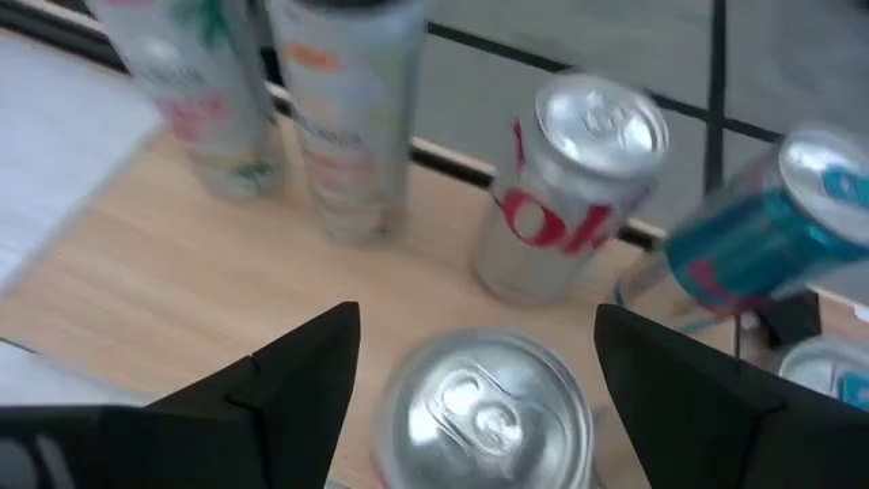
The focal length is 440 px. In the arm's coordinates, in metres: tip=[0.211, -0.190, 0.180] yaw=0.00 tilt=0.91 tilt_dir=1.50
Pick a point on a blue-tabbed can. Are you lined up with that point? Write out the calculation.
Blue-tabbed can: pixel (777, 230)
Spot straight below the gripper: (434, 423)
Error right in the picture ≈ 0.119 m
Error up in the picture ≈ 0.051 m
Picture right, in the arm's axes = (cos(yaw), sin(yaw)) = (cos(0.00), sin(0.00)) = (1.000, 0.000)
Picture up, in the arm's axes = (-sin(yaw), cos(yaw)) = (0.000, 1.000)
Move = error right × picture right + error up × picture up = 0.119 × (1.000, 0.000) + 0.051 × (0.000, 1.000) = (0.119, 0.051) m
New position = tip + move = (0.211, -0.190) + (0.119, 0.051) = (0.330, -0.139) m
Length of the move = √(0.119² + 0.051²) = 0.129 m
Lined up (within 0.02 m)? 0.129 ≥ 0.02, so no
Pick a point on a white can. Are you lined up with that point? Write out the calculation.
White can: pixel (182, 40)
Spot straight below the gripper: (434, 423)
Error right in the picture ≈ -0.116 m
Error up in the picture ≈ 0.125 m
Picture right, in the arm's axes = (cos(yaw), sin(yaw)) = (cos(0.00), sin(0.00)) = (1.000, 0.000)
Picture up, in the arm's axes = (-sin(yaw), cos(yaw)) = (0.000, 1.000)
Move = error right × picture right + error up × picture up = -0.116 × (1.000, 0.000) + 0.125 × (0.000, 1.000) = (-0.116, 0.125) m
New position = tip + move = (0.211, -0.190) + (-0.116, 0.125) = (0.095, -0.065) m
Length of the move = √((-0.116)² + 0.125²) = 0.171 m
Lined up (within 0.02 m)? 0.171 ≥ 0.02, so no
